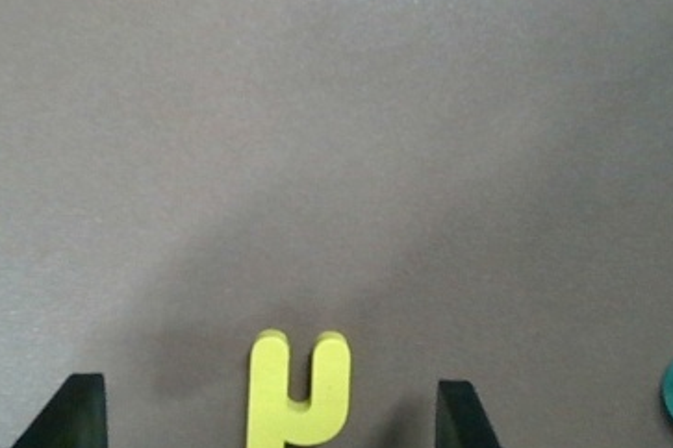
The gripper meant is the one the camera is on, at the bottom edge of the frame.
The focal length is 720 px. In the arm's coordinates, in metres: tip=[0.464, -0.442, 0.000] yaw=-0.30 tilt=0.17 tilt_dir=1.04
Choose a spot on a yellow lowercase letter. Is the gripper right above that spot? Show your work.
Yellow lowercase letter: at (293, 404)
Going straight down, the gripper lands at: (270, 426)
Error right in the image ≈ 0.005 m
Error up in the image ≈ 0.004 m
Image right, in the arm's axes = (cos(yaw), sin(yaw)) = (cos(-0.30), sin(-0.30)) = (0.955, -0.296)
Image up, in the arm's axes = (-sin(yaw), cos(yaw)) = (0.296, 0.955)
Move = error right * image right + error up * image up = 0.005 * (0.955, -0.296) + 0.004 * (0.296, 0.955) = (0.006, 0.002) m
New position = tip + move = (0.464, -0.442) + (0.006, 0.002) = (0.470, -0.440) m
Length of the move = sqrt(0.006^2 + 0.002^2) = 0.006 m
Lined up (within 0.02 m)? 0.006 < 0.02, so yes
